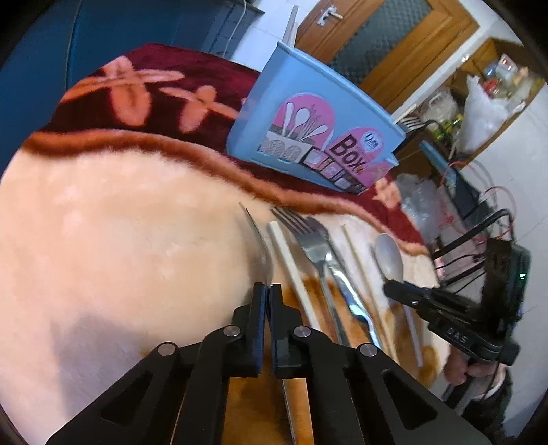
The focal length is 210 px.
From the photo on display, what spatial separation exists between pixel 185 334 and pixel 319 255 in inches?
3.92

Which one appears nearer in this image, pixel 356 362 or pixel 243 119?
pixel 356 362

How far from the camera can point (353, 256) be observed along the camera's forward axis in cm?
18.8

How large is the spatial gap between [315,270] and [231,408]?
0.11m

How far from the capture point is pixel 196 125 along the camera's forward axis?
0.587ft

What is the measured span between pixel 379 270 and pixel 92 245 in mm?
243

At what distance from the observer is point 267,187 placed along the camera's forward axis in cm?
17.5

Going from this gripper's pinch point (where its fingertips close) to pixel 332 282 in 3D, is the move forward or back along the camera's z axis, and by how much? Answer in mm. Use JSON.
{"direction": "forward", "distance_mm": 28}

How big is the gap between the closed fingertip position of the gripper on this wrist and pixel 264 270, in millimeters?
13

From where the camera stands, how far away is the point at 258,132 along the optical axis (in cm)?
16.1

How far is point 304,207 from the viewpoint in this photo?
0.19 metres

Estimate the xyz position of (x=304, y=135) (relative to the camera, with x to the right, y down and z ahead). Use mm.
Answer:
(29, -84, 164)

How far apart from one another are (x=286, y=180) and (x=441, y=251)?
0.40 metres

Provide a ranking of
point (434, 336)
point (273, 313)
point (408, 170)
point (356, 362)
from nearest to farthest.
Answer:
1. point (356, 362)
2. point (273, 313)
3. point (434, 336)
4. point (408, 170)

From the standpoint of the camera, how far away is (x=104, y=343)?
6.8cm

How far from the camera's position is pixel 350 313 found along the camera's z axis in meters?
0.15

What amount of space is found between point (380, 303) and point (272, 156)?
0.17 metres

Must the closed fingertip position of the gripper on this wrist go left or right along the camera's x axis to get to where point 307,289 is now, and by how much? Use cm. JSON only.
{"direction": "right", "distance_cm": 2.7}

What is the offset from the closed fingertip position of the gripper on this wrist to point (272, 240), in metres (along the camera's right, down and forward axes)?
(0.003, -0.031, 0.015)

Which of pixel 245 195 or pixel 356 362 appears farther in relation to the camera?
pixel 245 195

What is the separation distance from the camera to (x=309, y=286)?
145 millimetres

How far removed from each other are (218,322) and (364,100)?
188mm

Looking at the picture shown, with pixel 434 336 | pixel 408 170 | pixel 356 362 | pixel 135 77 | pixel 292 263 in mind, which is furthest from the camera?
pixel 408 170

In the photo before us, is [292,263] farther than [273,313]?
Yes

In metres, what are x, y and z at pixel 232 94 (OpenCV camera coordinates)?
(-0.049, -0.186, 0.235)

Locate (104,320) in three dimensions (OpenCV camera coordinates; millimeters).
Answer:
(-80, 42, 73)

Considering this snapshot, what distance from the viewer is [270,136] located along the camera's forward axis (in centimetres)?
16.3
